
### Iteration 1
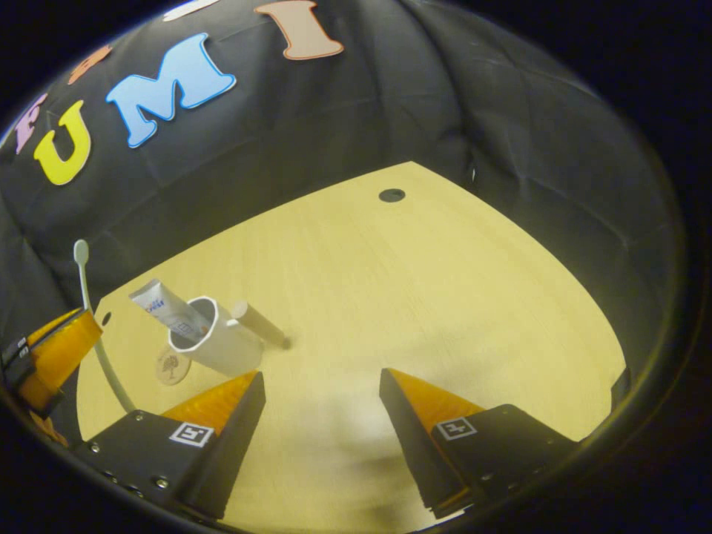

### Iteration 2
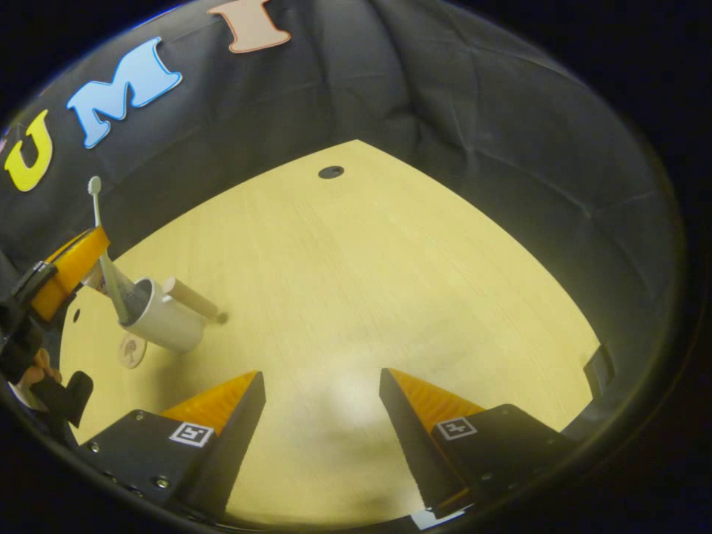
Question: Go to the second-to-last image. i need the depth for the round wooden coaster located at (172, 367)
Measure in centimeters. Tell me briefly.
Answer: About 26.5 cm from the camera.

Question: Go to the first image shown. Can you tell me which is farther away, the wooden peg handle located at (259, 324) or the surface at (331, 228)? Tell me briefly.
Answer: My answer is the surface at (331, 228).

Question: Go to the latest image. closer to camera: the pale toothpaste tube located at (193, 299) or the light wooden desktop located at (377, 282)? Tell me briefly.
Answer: The pale toothpaste tube is closer.

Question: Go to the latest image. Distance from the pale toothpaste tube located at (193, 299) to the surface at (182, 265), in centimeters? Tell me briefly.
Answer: Estimated: 21.2 cm.

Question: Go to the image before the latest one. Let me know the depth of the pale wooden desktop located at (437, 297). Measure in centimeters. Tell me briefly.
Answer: Estimated at 28.8 cm.

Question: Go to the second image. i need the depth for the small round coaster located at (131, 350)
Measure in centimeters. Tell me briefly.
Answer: About 24.3 cm.

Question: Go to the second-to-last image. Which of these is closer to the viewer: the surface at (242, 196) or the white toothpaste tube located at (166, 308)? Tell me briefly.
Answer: The white toothpaste tube located at (166, 308) is closest.

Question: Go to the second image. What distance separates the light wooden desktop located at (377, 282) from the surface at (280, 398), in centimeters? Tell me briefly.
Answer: Roughly 18.5 cm.

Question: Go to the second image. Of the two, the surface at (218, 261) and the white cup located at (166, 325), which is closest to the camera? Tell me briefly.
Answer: The white cup located at (166, 325) is the nearer one.

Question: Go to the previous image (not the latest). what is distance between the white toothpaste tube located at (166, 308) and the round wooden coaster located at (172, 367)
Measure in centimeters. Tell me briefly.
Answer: They're about 19.8 cm apart.

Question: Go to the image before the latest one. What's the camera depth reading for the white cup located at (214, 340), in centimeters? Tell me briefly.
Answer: Maybe 19.1 cm.

